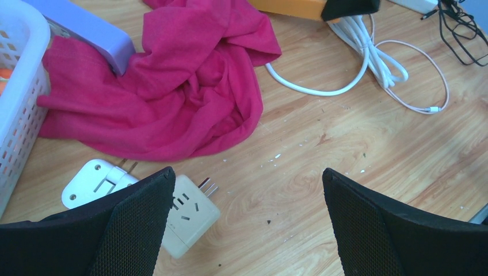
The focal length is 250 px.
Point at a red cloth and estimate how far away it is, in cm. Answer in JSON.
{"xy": [172, 85], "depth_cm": 28.7}
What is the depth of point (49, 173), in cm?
26.3
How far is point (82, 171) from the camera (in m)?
0.26
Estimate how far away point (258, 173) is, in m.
0.31
